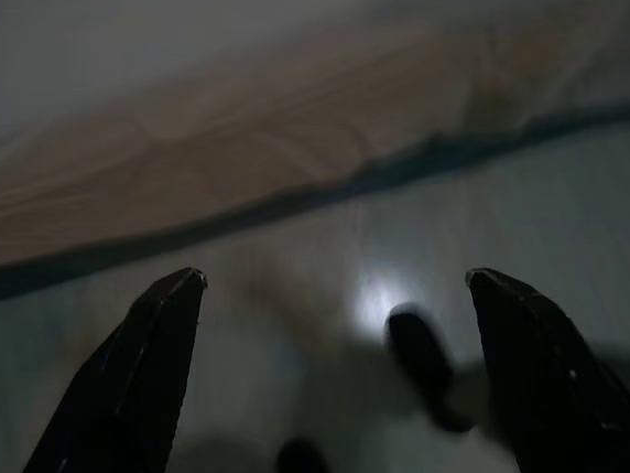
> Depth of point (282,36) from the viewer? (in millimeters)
280
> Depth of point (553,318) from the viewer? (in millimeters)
81
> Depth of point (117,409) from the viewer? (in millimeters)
66
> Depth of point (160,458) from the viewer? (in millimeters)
78
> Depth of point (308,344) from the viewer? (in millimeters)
660
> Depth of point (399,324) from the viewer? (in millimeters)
665
